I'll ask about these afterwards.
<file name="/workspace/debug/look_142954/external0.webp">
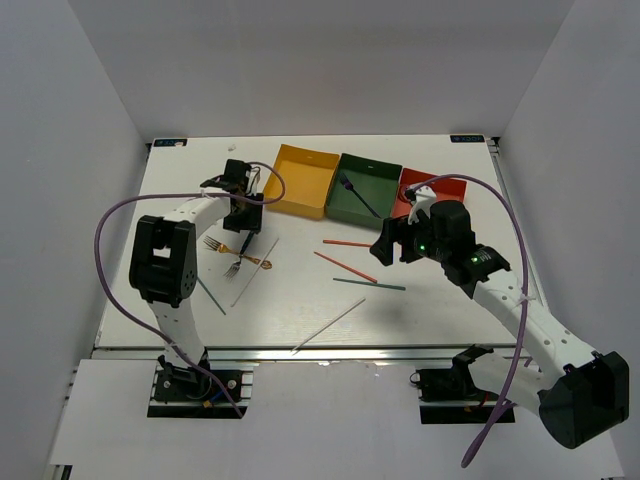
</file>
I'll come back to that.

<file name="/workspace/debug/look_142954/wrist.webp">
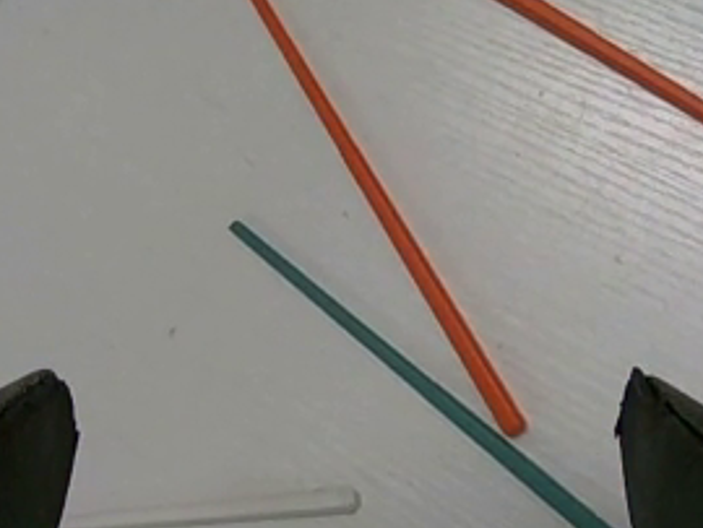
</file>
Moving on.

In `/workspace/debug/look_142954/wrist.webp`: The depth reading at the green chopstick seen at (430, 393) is 31.1 centimetres.
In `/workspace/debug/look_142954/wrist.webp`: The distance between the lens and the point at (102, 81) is 36.5 centimetres.
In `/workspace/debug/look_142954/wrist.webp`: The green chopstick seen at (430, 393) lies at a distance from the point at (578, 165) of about 8.2 centimetres.
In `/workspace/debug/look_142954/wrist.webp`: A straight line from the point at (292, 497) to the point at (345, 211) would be 9.3 centimetres long.
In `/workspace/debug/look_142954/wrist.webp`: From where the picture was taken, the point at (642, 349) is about 29.2 centimetres away.
